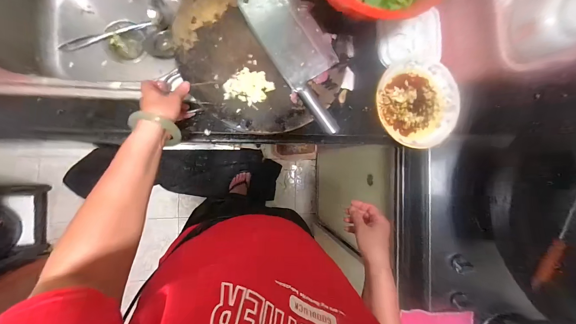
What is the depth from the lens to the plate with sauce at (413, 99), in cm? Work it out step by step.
Opposite edges: (416, 60), (416, 149)
Actual span across the view ≈ 20.5 cm
Apparent span = 149 - 60 = 89 px
Focal length ≈ 240 px
Depth = focal length × actual span / apparent span = 240 × 20.5 / 89 = 55.3 cm
